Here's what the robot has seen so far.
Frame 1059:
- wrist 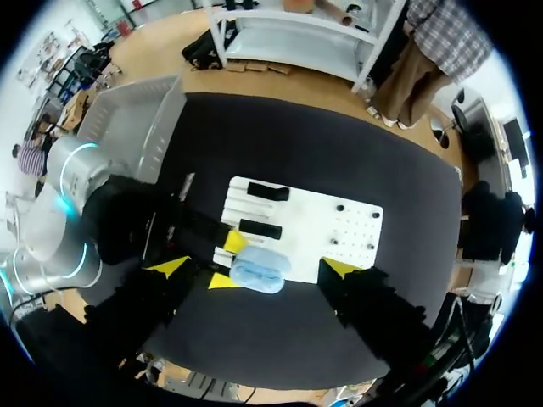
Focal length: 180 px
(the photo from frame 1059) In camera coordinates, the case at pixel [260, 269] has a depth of six inches.
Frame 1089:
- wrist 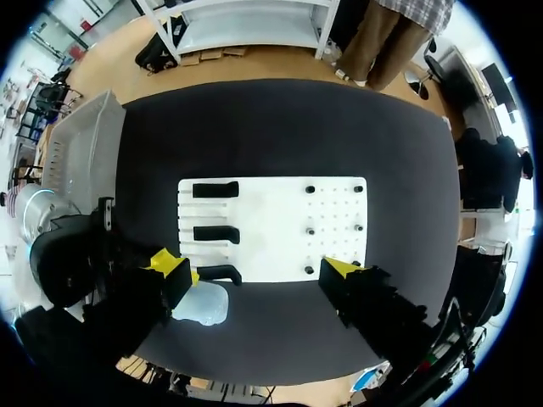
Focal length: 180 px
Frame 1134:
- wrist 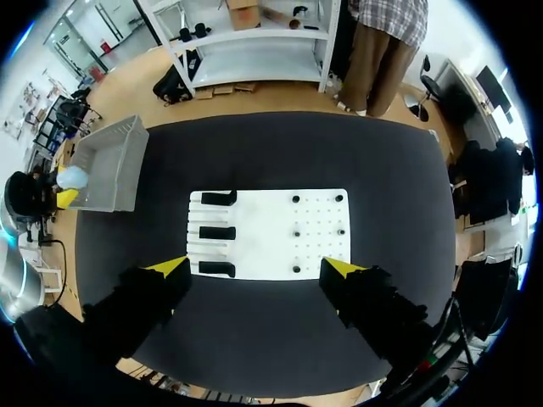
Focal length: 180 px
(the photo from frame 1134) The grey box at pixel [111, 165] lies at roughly fifteen inches from the camera.
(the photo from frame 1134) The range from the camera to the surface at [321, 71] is forty-four inches.
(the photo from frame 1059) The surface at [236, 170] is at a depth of thirteen inches.
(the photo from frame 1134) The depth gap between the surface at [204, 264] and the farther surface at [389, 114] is thirty-five inches.
